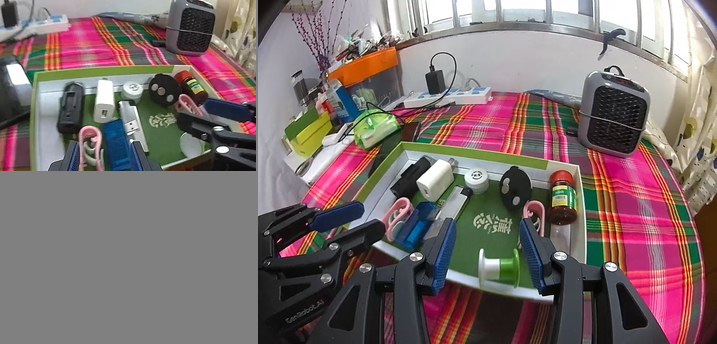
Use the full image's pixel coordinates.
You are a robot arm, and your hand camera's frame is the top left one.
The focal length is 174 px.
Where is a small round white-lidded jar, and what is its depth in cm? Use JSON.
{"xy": [132, 91], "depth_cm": 22.0}
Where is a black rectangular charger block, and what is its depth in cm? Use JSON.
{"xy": [70, 107], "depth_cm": 18.8}
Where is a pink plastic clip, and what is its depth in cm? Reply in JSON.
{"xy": [90, 145], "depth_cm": 17.1}
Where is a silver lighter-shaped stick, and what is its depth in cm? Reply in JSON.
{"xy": [132, 118], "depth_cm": 20.0}
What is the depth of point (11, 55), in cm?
32.4
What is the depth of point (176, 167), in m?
0.143
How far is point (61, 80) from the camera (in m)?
0.221
